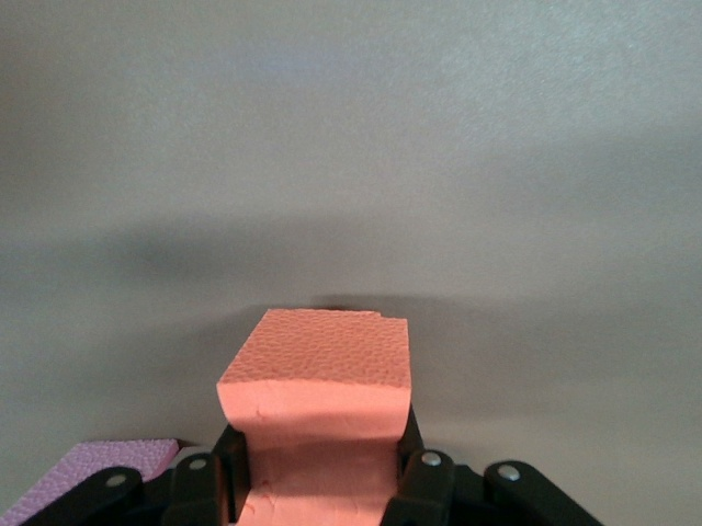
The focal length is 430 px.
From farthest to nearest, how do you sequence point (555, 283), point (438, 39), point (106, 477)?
1. point (555, 283)
2. point (438, 39)
3. point (106, 477)

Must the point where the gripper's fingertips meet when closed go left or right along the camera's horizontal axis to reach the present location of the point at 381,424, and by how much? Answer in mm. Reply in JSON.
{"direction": "right", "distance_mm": 19}

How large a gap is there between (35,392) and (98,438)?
1.67 inches

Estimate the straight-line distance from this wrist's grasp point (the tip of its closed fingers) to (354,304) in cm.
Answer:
6.0

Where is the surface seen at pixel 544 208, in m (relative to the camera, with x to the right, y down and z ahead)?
(0.085, -0.025, 0.189)

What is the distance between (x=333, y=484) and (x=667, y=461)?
0.192 m

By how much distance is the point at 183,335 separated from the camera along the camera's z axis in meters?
0.218

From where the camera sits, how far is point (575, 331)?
203 millimetres

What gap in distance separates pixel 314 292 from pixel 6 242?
0.515 ft

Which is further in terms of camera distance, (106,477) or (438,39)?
(438,39)

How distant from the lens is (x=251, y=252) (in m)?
0.203

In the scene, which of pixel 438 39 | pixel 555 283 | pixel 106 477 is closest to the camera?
pixel 106 477

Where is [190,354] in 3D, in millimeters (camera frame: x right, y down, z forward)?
(-85, 47, 220)

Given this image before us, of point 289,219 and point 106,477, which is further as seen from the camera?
point 289,219

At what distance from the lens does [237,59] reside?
0.593 ft

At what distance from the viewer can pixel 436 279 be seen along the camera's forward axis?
0.201 meters

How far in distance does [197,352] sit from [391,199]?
0.126 metres

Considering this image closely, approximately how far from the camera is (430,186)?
0.190 m

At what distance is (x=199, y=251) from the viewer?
20.5 centimetres

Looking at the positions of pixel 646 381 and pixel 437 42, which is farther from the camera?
pixel 646 381

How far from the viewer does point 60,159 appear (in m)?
0.198

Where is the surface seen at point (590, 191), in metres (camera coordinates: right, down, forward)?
(0.104, -0.032, 0.186)

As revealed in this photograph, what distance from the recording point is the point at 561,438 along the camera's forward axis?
21.9cm

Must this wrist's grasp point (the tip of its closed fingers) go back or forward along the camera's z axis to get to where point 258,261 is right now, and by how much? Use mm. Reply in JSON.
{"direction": "forward", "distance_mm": 40}

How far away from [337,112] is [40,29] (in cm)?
13.4

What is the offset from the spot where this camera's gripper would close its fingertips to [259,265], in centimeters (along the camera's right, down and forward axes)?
(-3.5, -5.9, 4.1)
